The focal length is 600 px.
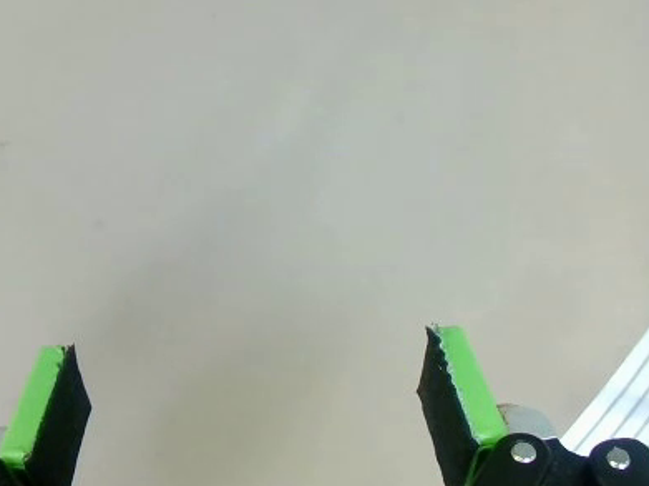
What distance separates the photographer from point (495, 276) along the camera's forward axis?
0.40 m

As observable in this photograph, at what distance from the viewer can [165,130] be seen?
1.170ft

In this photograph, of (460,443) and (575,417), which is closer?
(460,443)

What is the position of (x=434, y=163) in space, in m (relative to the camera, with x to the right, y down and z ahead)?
(0.072, -0.051, 0.388)

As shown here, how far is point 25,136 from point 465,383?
0.32m

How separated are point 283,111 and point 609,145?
24.5 cm

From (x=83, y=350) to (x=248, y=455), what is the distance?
0.407 ft

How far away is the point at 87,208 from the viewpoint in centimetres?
34.9

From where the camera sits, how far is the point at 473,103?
0.39 m

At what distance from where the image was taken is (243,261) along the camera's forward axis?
36.7 centimetres

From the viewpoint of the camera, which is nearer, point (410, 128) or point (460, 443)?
point (460, 443)

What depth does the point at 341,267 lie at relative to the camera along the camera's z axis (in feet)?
1.24

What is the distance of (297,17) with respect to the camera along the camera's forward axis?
1.212 feet

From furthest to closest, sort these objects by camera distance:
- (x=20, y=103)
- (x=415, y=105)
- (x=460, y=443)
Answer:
(x=415, y=105), (x=20, y=103), (x=460, y=443)

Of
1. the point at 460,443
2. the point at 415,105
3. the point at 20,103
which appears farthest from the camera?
the point at 415,105

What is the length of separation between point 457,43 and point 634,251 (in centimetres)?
20.6

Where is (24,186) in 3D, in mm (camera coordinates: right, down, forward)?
(-186, -33, 341)

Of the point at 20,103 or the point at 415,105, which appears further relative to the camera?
the point at 415,105

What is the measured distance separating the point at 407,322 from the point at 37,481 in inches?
12.17

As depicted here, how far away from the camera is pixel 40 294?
1.133ft

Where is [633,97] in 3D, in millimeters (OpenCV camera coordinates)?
(243, -107, 417)

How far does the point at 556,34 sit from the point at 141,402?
38.4cm

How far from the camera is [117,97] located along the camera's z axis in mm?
350
